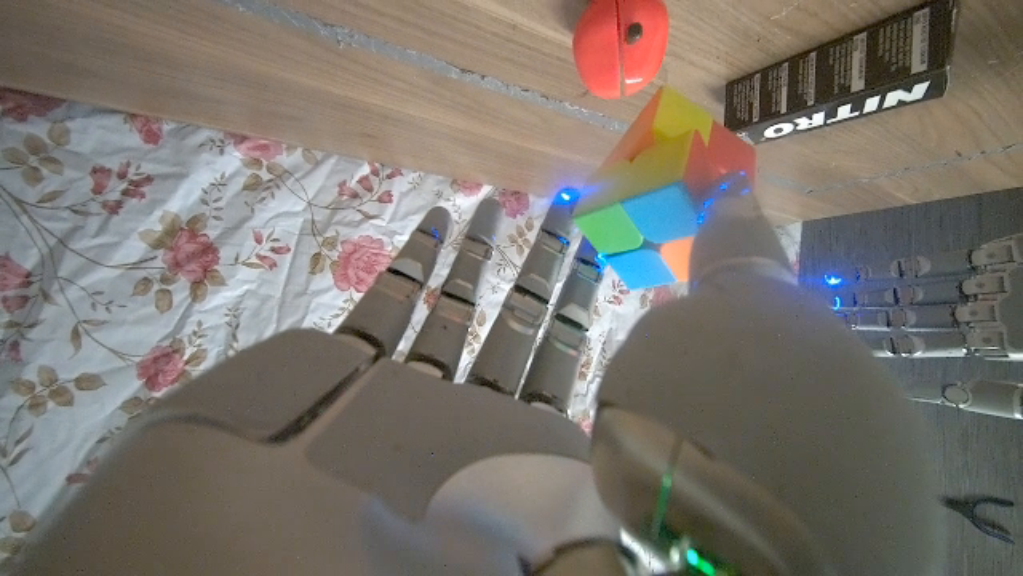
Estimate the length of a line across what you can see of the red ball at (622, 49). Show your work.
True size ≈ 5.7 cm
Endpoints: (573, 49), (665, 49)
Size in the image = 665 - 573 = 92 px
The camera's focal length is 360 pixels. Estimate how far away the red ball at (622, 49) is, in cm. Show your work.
Depth = focal length * true size / size in the image = 360 * 5.7 / 92 = 22.3 cm
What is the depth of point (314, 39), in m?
0.279
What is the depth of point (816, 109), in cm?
27.4
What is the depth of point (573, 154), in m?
0.474
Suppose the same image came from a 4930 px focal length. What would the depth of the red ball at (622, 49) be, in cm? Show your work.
Depth = focal length * true size / size in the image = 4930 * 5.7 / 92 = 305.4 cm
